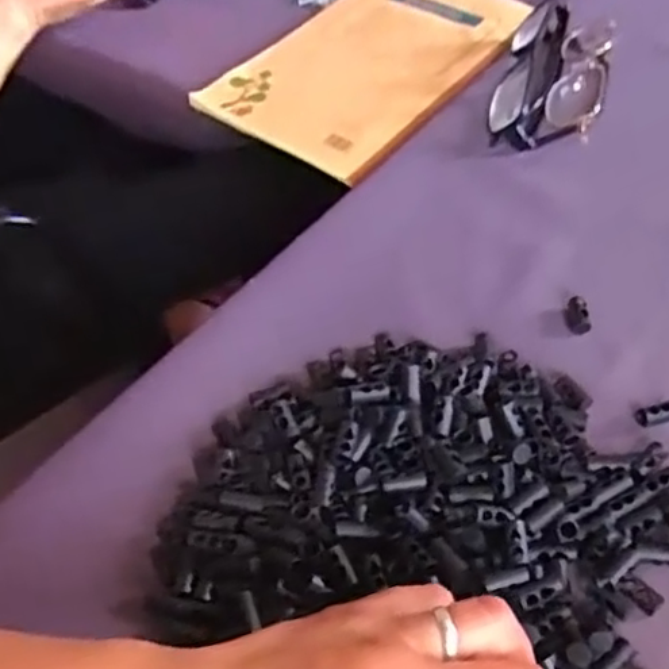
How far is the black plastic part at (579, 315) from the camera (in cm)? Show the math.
Edge pixels: (571, 296), (581, 335)
Actual span: about 2.0 cm
Span in pixels = sqrt((581 - 571)^2 + (335 - 296)^2) = 40 px
Focal length: about 830 px
Distance = focal length * actual span / span in pixels = 830 * 2.0 / 40 = 41.5 cm
